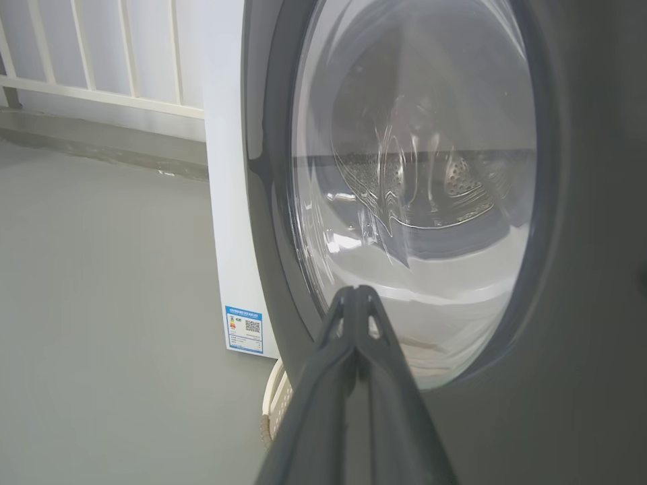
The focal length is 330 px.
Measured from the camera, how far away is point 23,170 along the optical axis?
1.199m

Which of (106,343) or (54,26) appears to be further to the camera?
(54,26)

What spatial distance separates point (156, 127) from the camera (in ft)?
4.328

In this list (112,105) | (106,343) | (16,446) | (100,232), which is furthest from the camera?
(112,105)

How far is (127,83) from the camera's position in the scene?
1.201m

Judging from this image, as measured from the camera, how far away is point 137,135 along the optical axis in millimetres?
1339

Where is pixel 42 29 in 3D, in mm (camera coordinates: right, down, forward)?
(-932, -708, 1154)

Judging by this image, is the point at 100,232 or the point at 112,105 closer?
the point at 100,232

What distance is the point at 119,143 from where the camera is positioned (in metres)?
1.271

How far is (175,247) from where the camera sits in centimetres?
92.6

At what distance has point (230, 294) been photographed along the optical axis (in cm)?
57.1

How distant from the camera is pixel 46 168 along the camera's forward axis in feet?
4.041

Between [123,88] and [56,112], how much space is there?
361mm

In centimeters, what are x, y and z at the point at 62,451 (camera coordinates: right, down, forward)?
(-36.8, 29.6, 50.4)

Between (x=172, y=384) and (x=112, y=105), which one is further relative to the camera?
(x=112, y=105)

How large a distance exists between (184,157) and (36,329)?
2.419 ft

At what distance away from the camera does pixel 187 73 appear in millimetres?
1131

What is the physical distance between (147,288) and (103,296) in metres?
0.084

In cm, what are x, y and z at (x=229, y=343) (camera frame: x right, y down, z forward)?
(-16.7, 18.3, 63.3)

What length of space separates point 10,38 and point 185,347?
131.9cm

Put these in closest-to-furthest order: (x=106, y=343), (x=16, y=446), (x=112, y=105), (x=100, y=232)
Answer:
1. (x=16, y=446)
2. (x=106, y=343)
3. (x=100, y=232)
4. (x=112, y=105)

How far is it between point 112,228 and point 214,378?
0.588m

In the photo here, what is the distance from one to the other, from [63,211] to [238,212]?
2.667ft
